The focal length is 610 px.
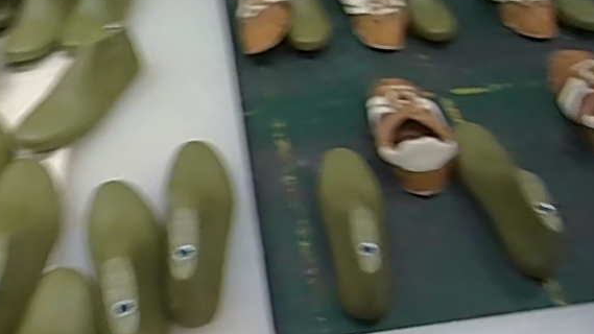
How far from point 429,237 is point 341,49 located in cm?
42.4

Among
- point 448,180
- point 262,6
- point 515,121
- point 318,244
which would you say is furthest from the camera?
point 262,6

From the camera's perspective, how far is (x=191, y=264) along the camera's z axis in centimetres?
57.4

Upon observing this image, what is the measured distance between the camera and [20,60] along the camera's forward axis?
2.986 ft

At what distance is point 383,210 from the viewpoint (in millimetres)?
765

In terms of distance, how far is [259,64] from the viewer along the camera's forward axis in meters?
1.017

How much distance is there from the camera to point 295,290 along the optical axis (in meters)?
0.695

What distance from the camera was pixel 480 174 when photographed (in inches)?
30.88

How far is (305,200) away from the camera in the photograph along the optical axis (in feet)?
2.631

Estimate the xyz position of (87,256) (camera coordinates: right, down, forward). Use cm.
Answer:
(-22.4, 9.5, 64.5)

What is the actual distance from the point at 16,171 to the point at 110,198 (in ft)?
0.389

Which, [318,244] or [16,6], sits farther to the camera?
[16,6]

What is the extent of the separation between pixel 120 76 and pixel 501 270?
0.579 meters

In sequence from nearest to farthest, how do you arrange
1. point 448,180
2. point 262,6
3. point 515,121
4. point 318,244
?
1. point 318,244
2. point 448,180
3. point 515,121
4. point 262,6

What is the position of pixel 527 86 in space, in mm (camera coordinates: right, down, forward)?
(372, -131, 991)

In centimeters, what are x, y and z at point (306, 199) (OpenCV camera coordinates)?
(1.2, 4.3, 80.3)

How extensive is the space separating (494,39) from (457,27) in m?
0.067

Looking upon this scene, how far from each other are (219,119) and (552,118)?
0.499 meters

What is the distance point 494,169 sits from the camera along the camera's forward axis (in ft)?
2.517

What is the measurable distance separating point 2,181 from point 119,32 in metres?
0.289

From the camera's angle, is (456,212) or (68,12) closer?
(456,212)

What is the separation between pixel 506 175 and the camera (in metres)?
0.740

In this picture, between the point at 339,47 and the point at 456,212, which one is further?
the point at 339,47
